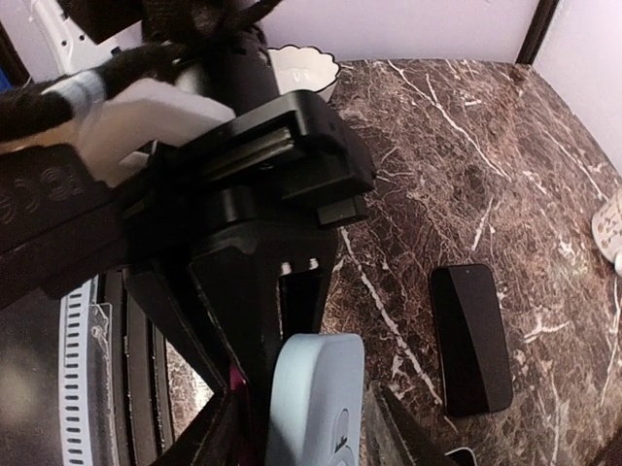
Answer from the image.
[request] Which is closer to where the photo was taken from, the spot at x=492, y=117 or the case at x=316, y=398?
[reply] the case at x=316, y=398
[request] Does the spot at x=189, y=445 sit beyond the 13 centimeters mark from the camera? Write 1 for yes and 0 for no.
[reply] 0
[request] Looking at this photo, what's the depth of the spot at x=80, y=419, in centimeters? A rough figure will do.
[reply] 23 centimeters
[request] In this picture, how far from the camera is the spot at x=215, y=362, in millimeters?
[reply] 100 millimeters
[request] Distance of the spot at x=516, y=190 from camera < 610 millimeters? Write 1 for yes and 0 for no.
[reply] 1
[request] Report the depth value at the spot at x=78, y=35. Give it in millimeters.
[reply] 223 millimeters
